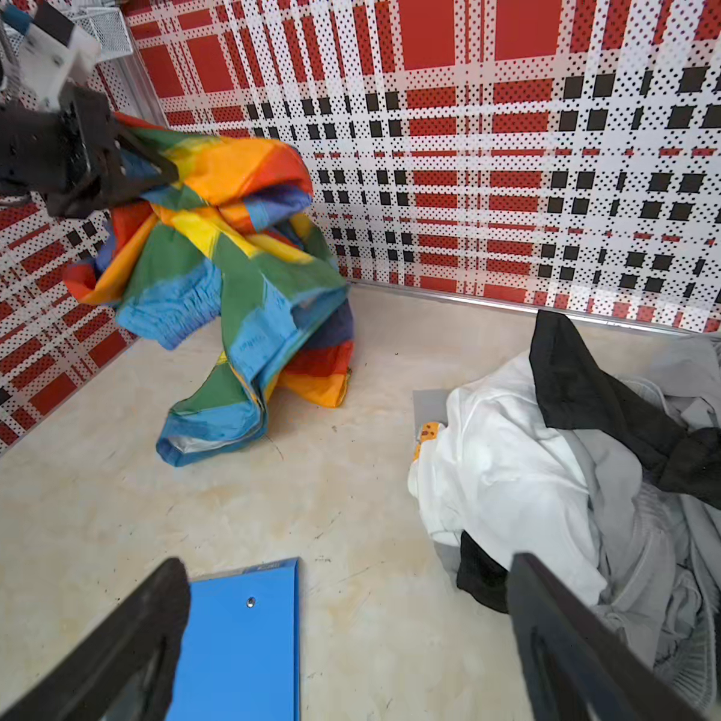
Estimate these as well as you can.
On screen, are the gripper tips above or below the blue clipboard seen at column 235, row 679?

above

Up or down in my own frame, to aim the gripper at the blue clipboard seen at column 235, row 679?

down

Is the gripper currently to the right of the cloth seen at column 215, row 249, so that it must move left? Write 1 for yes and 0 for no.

1

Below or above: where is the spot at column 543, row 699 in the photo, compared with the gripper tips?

below

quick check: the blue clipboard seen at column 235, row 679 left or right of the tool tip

left

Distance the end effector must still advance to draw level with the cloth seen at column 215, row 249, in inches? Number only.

11.4

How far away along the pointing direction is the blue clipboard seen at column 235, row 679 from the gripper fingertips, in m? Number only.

0.126

